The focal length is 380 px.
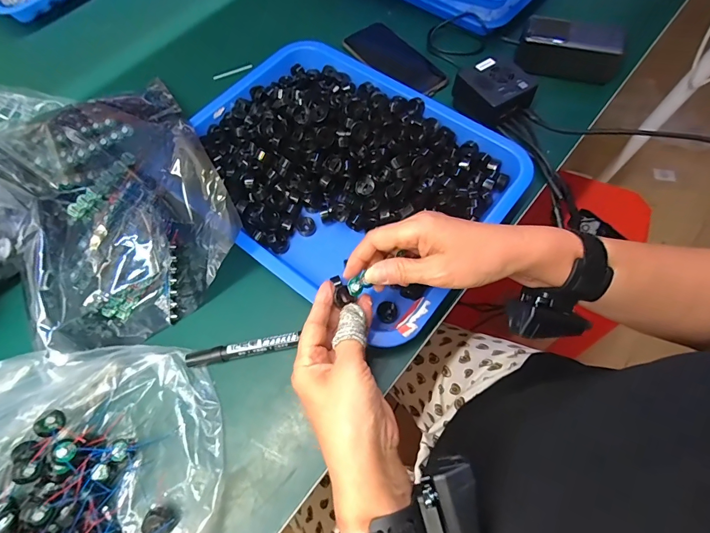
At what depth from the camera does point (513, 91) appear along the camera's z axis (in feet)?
1.53

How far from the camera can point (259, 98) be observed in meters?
0.49

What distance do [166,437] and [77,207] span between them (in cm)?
27.1

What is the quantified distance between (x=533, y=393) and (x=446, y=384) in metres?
0.18

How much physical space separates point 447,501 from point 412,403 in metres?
0.35

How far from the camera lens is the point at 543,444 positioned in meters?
0.29

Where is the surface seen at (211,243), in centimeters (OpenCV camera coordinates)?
(-15.3, -2.4, 40.5)

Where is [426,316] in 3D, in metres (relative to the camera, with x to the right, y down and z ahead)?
(0.069, 0.048, 0.364)

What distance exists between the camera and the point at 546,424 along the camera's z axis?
0.30 m

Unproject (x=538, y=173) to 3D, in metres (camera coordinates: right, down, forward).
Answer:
(0.224, -0.113, 0.462)

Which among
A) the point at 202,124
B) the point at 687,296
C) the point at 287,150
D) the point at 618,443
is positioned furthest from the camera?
the point at 202,124

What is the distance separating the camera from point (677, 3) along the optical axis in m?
0.61

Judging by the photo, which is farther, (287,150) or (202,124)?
(202,124)

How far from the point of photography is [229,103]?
499 mm

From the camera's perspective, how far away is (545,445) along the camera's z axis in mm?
283

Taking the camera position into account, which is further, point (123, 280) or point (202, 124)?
point (202, 124)

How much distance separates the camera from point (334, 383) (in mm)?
269

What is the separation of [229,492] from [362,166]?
13.94 inches

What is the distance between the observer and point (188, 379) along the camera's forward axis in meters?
0.37

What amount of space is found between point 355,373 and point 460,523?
0.392 feet

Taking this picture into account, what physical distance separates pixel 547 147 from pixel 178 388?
0.52 meters

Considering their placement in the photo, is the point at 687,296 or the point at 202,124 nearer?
the point at 687,296

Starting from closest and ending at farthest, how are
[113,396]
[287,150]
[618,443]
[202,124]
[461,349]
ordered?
[618,443] < [113,396] < [287,150] < [202,124] < [461,349]
